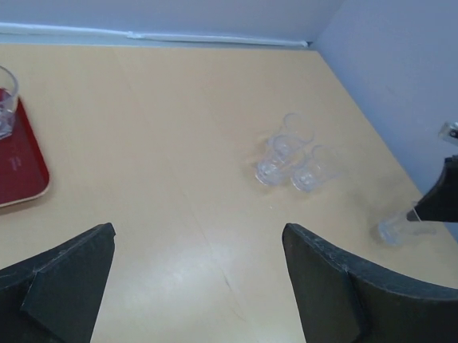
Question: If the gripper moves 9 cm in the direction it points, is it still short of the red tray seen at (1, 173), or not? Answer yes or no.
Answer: Yes.

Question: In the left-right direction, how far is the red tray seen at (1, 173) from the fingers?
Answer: 239 mm to the left.

